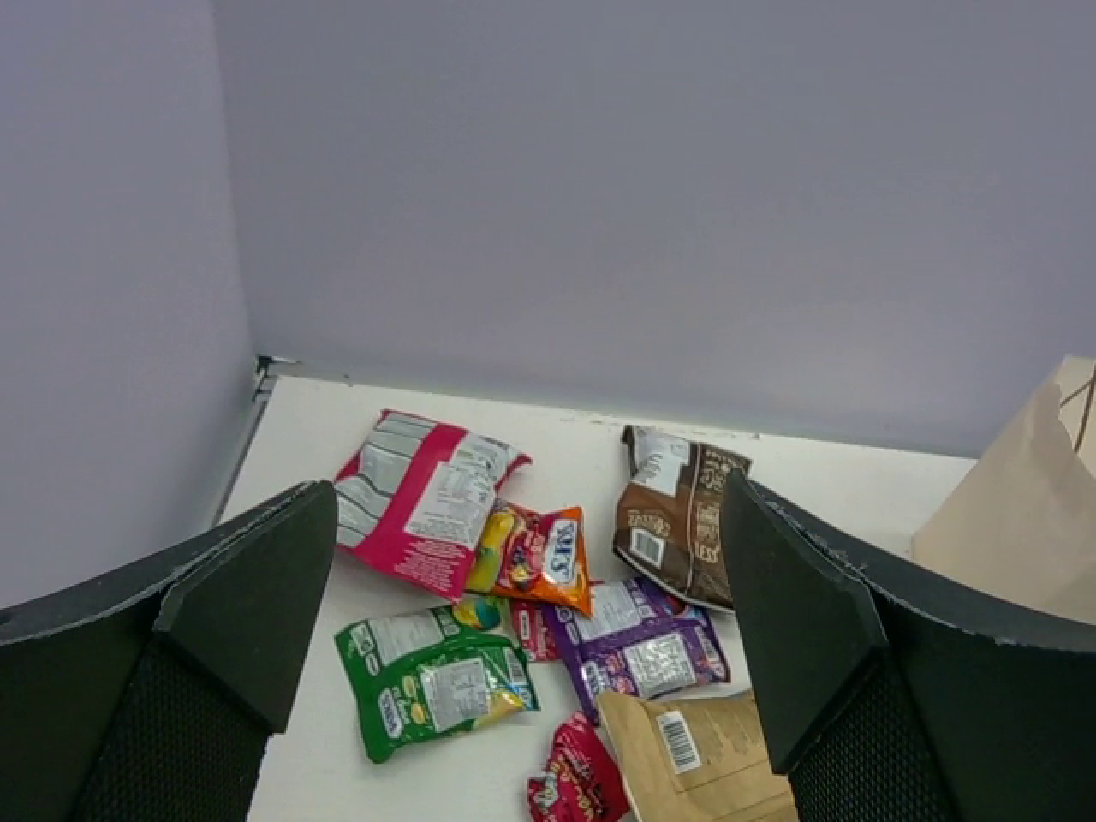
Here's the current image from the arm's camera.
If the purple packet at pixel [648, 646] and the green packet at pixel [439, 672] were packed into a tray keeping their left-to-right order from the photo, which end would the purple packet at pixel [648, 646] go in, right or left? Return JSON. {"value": "right"}
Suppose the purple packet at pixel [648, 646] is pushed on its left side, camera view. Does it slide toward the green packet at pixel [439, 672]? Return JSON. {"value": "no"}
